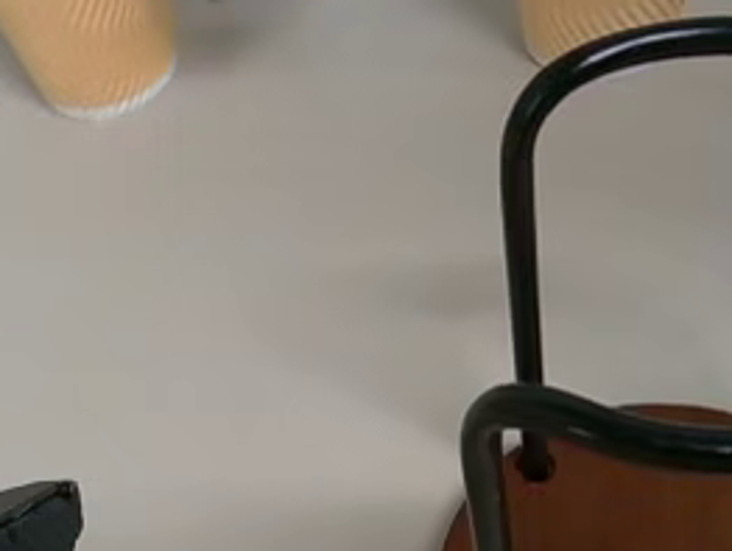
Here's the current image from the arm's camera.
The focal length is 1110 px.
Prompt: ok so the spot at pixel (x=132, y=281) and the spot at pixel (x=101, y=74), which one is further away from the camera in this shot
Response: the spot at pixel (x=101, y=74)

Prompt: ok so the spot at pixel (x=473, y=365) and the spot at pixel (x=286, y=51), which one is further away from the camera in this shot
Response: the spot at pixel (x=286, y=51)

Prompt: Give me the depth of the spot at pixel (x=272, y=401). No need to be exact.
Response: 29 centimetres

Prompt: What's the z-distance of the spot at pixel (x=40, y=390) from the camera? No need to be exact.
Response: 31 centimetres

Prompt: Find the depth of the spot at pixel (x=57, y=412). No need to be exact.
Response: 31 centimetres

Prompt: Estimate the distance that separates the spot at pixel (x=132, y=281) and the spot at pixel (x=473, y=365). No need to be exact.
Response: 11 centimetres

